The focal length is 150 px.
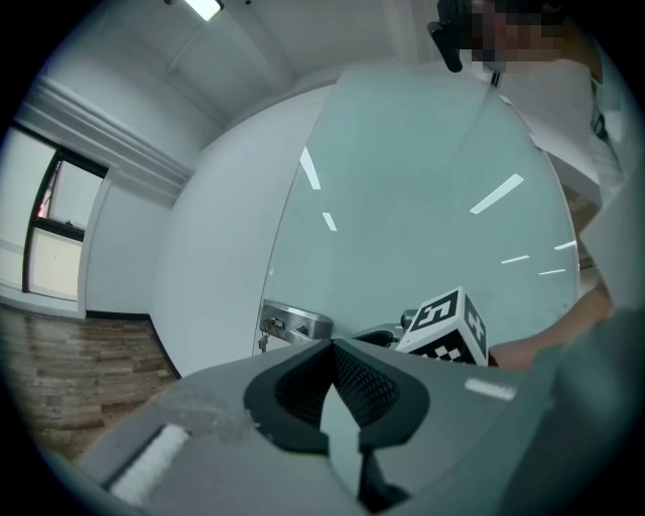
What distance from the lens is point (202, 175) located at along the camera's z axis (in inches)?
44.03

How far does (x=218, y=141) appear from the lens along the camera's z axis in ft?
4.078

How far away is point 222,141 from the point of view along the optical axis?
3.808 ft

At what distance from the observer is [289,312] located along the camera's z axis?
29.4cm

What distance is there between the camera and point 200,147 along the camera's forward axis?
156.2 cm

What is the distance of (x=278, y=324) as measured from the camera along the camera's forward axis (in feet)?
0.960

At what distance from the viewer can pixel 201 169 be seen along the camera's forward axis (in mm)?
1204
